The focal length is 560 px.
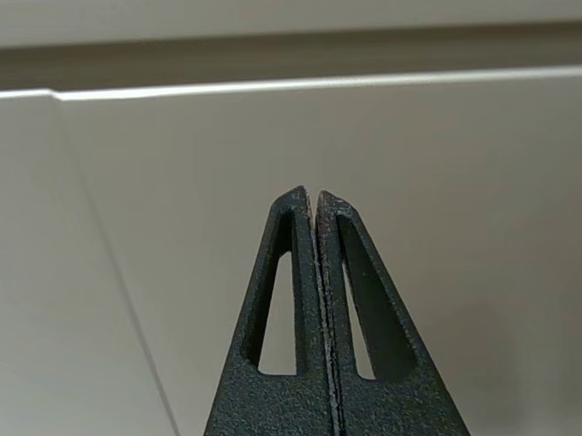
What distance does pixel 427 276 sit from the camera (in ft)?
1.228

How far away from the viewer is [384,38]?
0.268 m

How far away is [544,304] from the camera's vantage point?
40.6 centimetres

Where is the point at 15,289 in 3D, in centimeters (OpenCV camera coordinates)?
(-18.3, 4.8, 36.1)

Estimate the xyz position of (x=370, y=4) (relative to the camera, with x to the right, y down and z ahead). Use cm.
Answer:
(3.6, -9.7, 25.5)

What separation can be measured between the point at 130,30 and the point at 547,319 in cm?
34.9

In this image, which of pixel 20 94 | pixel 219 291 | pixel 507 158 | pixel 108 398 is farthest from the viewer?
pixel 108 398

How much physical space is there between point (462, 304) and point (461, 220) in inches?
3.36

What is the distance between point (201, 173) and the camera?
1.000 feet

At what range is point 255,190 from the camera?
1.031 ft

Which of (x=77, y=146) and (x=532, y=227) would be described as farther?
(x=532, y=227)

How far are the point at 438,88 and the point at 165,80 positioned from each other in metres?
0.134

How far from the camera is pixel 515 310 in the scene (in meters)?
0.409

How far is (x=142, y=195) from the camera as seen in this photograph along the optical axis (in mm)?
313

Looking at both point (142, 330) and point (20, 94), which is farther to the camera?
point (142, 330)

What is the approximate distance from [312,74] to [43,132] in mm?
140

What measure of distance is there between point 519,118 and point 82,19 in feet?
0.724

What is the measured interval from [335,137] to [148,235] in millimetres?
128

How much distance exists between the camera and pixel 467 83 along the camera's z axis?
11.02 inches

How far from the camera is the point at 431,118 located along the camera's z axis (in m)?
0.292

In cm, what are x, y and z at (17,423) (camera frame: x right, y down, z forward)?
(-24.6, 18.5, 48.7)

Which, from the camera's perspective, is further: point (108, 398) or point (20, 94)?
point (108, 398)

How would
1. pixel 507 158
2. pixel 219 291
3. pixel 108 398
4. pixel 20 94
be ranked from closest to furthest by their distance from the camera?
pixel 20 94, pixel 507 158, pixel 219 291, pixel 108 398
